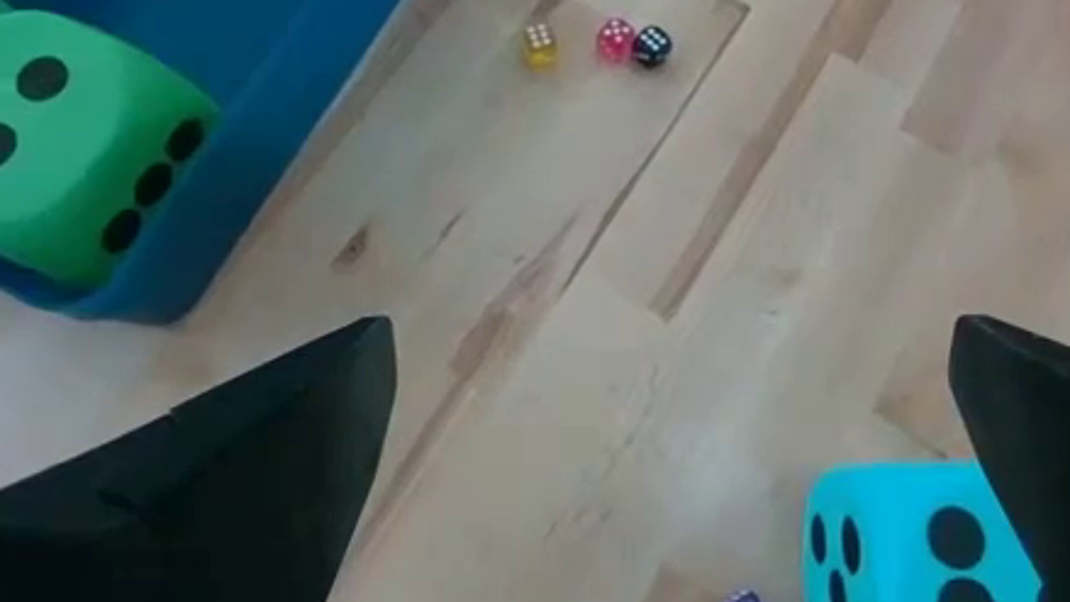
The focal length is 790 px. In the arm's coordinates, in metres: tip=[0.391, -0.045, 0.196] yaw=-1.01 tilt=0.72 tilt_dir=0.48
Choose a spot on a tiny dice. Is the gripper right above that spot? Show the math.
Tiny dice: at (612, 42)
Spot straight below the gripper: (600, 452)
Gap right in the picture ≈ 0.005 m
Gap up in the picture ≈ 0.180 m
Picture right, in the arm's axes = (cos(yaw), sin(yaw)) = (cos(-1.01), sin(-1.01)) = (0.532, -0.847)
Picture up, in the arm's axes = (-sin(yaw), cos(yaw)) = (0.847, 0.532)
Move = gap right · picture right + gap up · picture up = 0.005 · (0.532, -0.847) + 0.180 · (0.847, 0.532) = (0.155, 0.092) m
Goal = tip + move = (0.391, -0.045) + (0.155, 0.092) = (0.546, 0.047) m
Length of the move = √(0.155² + 0.092²) = 0.180 m
Lined up (within 0.02 m)? 0.180 ≥ 0.02, so no
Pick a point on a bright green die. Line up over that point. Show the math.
Bright green die: at (45, 130)
Spot straight below the gripper: (600, 452)
Gap right in the picture ≈ -0.185 m
Gap up in the picture ≈ 0.095 m
Picture right, in the arm's axes = (cos(yaw), sin(yaw)) = (cos(-1.01), sin(-1.01)) = (0.532, -0.847)
Picture up, in the arm's axes = (-sin(yaw), cos(yaw)) = (0.847, 0.532)
Move = gap right · picture right + gap up · picture up = -0.185 · (0.532, -0.847) + 0.095 · (0.847, 0.532) = (-0.018, 0.207) m
Goal = tip + move = (0.391, -0.045) + (-0.018, 0.207) = (0.373, 0.162) m
Length of the move = √((-0.018)² + 0.207²) = 0.208 m
Already lined up (within 0.02 m)? 0.208 ≥ 0.02, so no
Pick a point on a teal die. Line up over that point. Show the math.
Teal die: at (922, 573)
Spot straight below the gripper: (600, 452)
Gap right in the picture ≈ 0.087 m
Gap up in the picture ≈ -0.038 m
Picture right, in the arm's axes = (cos(yaw), sin(yaw)) = (cos(-1.01), sin(-1.01)) = (0.532, -0.847)
Picture up, in the arm's axes = (-sin(yaw), cos(yaw)) = (0.847, 0.532)
Move = gap right · picture right + gap up · picture up = 0.087 · (0.532, -0.847) + (-0.038) · (0.847, 0.532) = (0.014, -0.094) m
Goal = tip + move = (0.391, -0.045) + (0.014, -0.094) = (0.405, -0.139) m
Length of the move = √(0.014² + (-0.094)²) = 0.095 m
Already lined up (within 0.02 m)? 0.095 ≥ 0.02, so no
